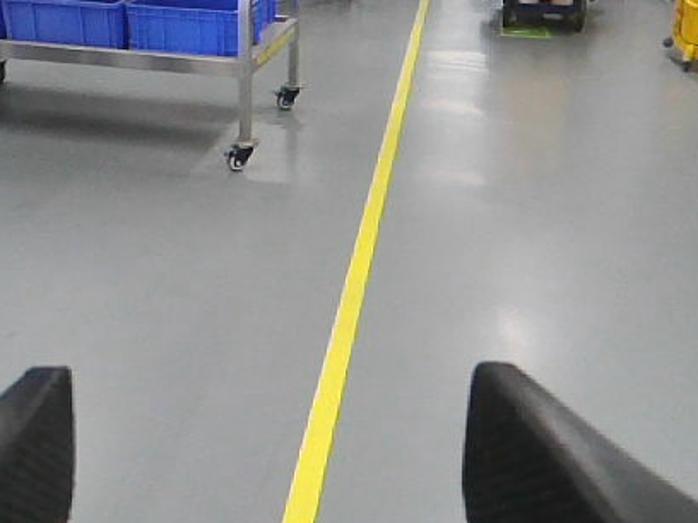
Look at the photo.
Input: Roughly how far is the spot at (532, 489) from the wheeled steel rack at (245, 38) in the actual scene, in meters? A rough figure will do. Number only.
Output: 2.8
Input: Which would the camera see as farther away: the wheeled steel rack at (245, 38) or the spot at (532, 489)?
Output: wheeled steel rack at (245, 38)
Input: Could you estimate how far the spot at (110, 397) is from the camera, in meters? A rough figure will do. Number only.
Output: 1.8
